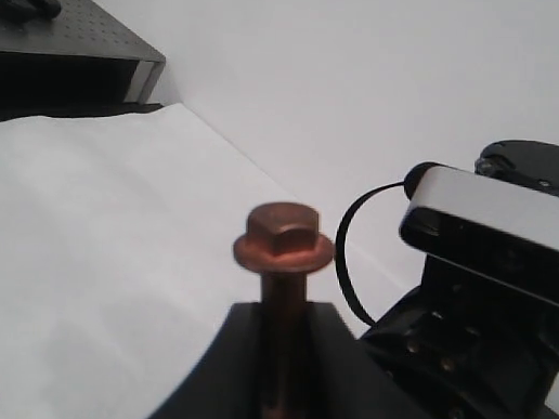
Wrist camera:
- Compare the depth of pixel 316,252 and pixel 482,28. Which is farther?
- I'd go with pixel 482,28.
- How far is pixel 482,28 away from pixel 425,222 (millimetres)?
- Roughly 557mm in a straight line.
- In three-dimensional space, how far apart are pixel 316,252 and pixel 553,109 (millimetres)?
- The distance is about 642mm.
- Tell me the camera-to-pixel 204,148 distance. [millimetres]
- It's roughly 772mm from the lens.
